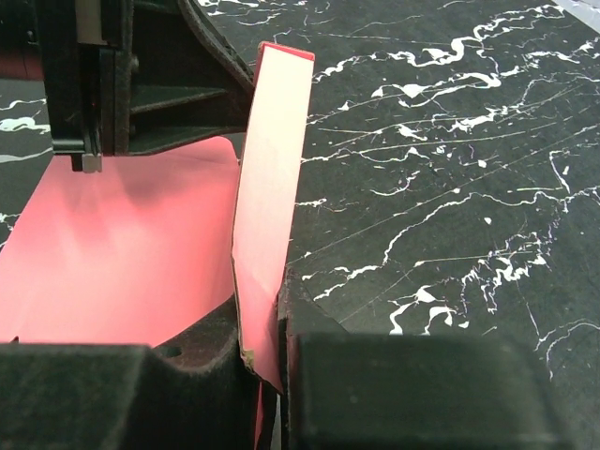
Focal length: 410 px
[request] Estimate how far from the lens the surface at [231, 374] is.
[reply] 72 millimeters
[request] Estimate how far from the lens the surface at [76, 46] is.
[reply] 119 millimeters
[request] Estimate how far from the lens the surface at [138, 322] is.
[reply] 186 millimeters
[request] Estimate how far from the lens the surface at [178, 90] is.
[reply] 168 millimeters
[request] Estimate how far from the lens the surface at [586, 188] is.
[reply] 283 millimeters
